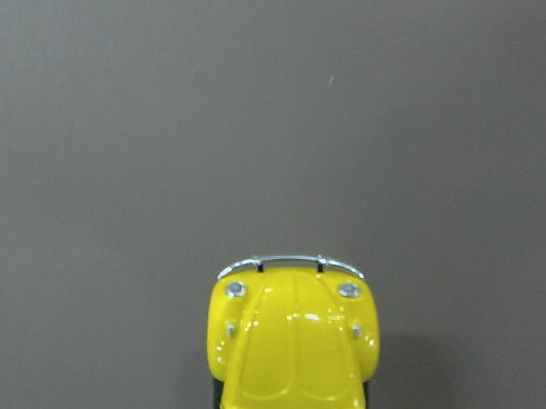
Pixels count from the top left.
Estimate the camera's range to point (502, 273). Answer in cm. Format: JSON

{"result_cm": 21.0}

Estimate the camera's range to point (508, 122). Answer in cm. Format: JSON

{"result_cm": 21.3}

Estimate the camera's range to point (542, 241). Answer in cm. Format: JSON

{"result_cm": 21.0}

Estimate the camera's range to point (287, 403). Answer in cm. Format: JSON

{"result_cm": 12.5}

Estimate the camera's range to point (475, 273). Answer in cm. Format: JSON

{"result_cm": 21.0}

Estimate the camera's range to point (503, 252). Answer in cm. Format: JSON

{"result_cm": 21.1}

